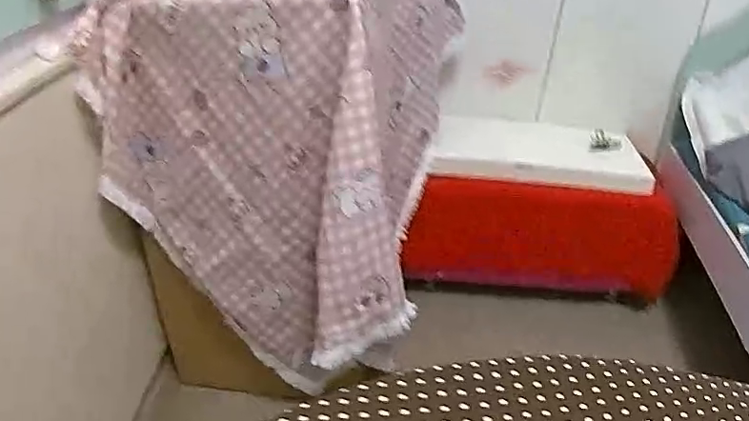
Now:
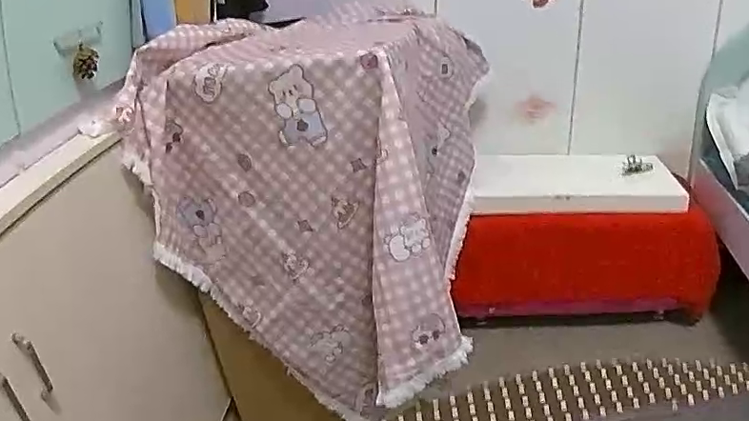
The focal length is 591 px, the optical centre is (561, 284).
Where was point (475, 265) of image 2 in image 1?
[428, 226]
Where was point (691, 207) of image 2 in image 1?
[655, 190]
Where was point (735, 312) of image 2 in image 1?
[689, 303]
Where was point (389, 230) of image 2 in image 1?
[341, 184]
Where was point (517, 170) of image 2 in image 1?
[481, 133]
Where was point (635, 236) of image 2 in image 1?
[594, 214]
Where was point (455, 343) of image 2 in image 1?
[399, 308]
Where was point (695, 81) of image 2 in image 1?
[674, 63]
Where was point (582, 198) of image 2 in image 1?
[545, 169]
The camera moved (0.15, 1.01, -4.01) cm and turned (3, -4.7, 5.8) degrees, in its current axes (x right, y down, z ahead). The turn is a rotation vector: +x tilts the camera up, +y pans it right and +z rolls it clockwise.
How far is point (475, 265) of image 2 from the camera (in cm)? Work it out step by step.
In image 1: (428, 226)
Lens distortion: small
Corrected for the turn = (428, 226) rotated by (-3, 4.7, -5.8) degrees = (475, 269)
Shift in y = 269 − 265 = 4 px, too small to triangulate
Depth ≈ 143.8 cm
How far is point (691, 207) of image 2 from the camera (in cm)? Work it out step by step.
In image 1: (655, 190)
Lens distortion: small
Corrected for the turn = (655, 190) rotated by (-3, 4.7, -5.8) degrees = (696, 209)
Shift in x = 696 − 691 = 5 px, too small to triangulate
Depth ≈ 149.1 cm
